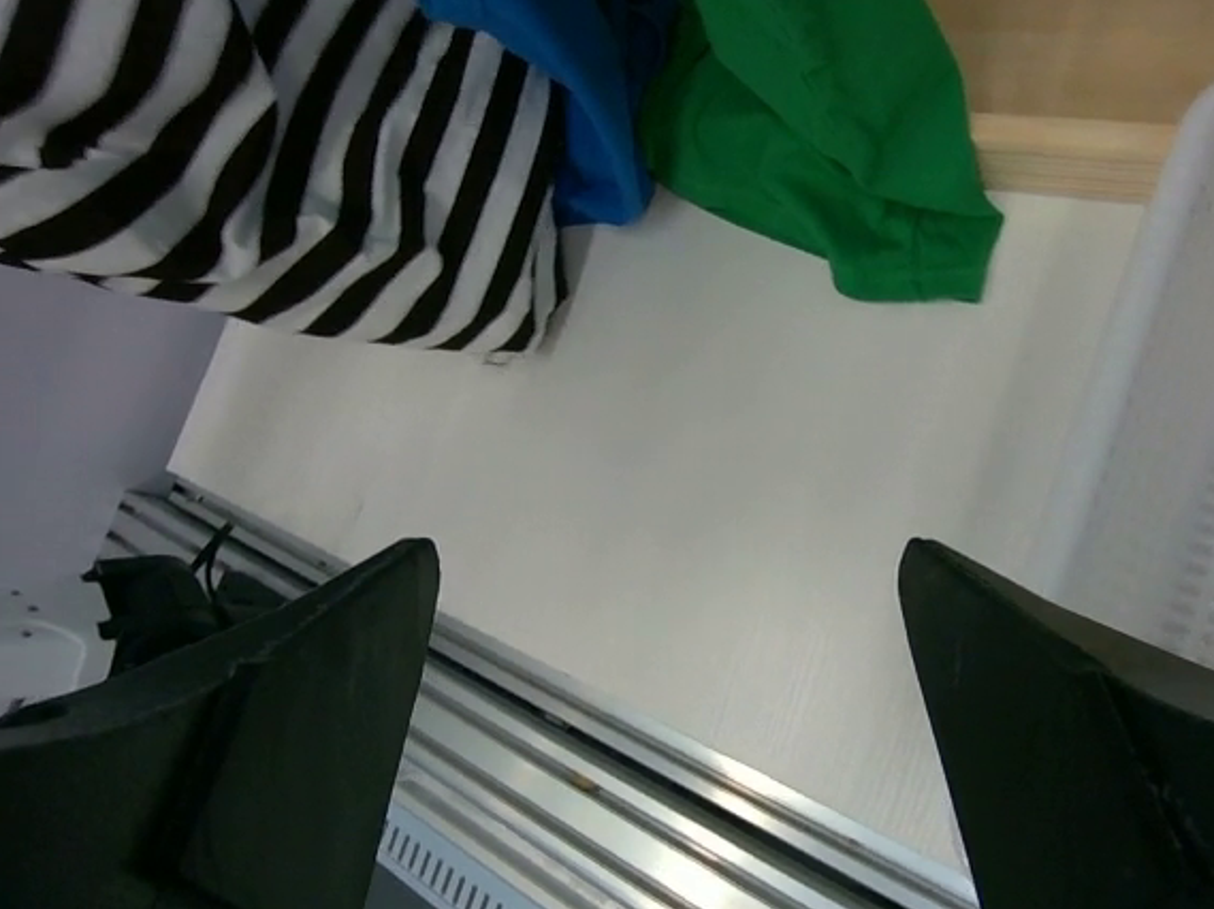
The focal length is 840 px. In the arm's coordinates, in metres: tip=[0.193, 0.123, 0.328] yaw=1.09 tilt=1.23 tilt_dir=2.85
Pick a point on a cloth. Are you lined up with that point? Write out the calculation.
Cloth: at (807, 101)
Spot straight below the gripper: (979, 652)
Gap right in the picture ~ -0.030 m
Gap up in the picture ~ 0.256 m
Picture right, in the arm's axes = (cos(yaw), sin(yaw)) = (cos(1.09), sin(1.09)) = (0.462, 0.887)
Picture up, in the arm's axes = (-sin(yaw), cos(yaw)) = (-0.887, 0.462)
Move = gap right * picture right + gap up * picture up = -0.030 * (0.462, 0.887) + 0.256 * (-0.887, 0.462) = (-0.241, 0.092) m
Goal = tip + move = (0.193, 0.123) + (-0.241, 0.092) = (-0.048, 0.215) m
Distance to move = sqrt((-0.241)**2 + 0.092**2) = 0.258 m
Lined up (within 0.02 m)? 0.258 >= 0.02, so no
